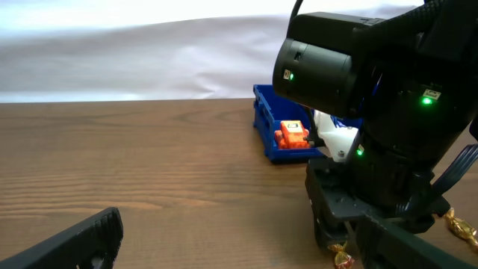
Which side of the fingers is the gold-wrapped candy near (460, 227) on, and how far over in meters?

For the gold-wrapped candy near (460, 227): 0.263 metres to the right.

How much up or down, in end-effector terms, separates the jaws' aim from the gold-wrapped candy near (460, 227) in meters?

Move 0.154 metres down.

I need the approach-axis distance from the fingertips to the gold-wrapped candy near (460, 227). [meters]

Still 0.155 metres.

